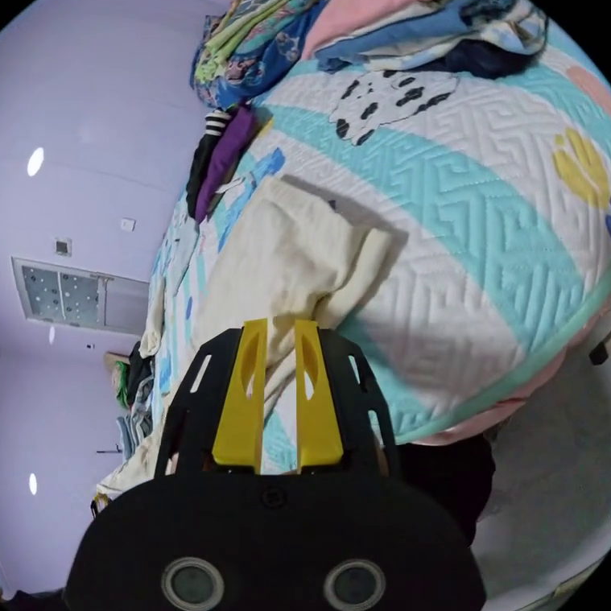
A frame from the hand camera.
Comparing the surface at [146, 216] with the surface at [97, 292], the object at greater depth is the surface at [97, 292].
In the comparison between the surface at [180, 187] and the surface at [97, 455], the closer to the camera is the surface at [180, 187].
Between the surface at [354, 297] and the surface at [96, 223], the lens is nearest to the surface at [354, 297].
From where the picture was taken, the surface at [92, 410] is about 183 centimetres away.
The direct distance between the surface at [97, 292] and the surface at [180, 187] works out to 133 centimetres.
